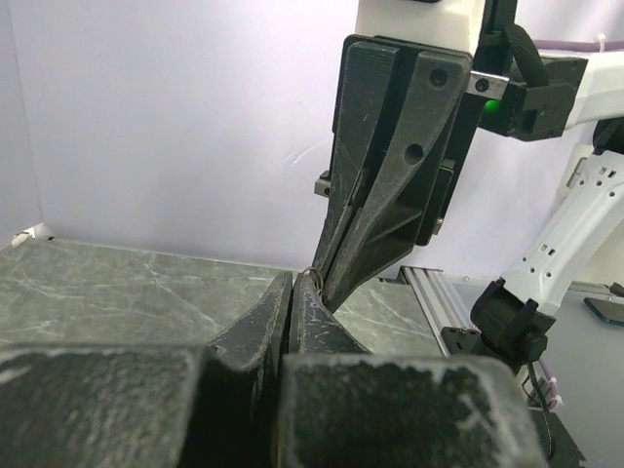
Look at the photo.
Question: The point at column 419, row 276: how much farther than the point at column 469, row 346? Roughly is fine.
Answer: about 183 mm

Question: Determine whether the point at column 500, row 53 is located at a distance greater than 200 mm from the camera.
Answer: yes

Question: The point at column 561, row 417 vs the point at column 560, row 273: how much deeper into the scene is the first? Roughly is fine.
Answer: about 69 mm

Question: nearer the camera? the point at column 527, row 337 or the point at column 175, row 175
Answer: the point at column 527, row 337

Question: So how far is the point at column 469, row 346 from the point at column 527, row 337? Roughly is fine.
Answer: about 144 mm

